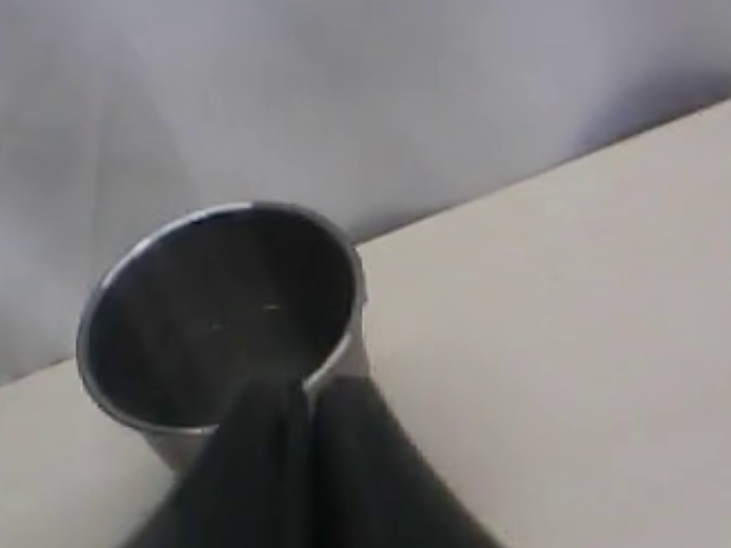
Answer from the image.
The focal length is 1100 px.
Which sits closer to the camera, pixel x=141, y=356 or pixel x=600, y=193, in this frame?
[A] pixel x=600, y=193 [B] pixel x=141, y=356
B
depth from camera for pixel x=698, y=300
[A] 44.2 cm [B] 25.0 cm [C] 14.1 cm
A
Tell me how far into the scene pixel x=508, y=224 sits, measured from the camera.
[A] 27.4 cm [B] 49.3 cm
B
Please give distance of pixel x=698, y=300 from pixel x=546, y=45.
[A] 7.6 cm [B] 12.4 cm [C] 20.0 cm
B
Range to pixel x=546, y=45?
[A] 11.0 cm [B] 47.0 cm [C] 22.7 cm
B
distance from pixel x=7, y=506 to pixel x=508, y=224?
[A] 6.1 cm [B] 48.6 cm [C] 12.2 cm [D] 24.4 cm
D
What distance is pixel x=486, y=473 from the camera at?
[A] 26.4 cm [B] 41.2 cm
B
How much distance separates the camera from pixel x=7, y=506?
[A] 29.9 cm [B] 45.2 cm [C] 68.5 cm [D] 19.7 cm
B
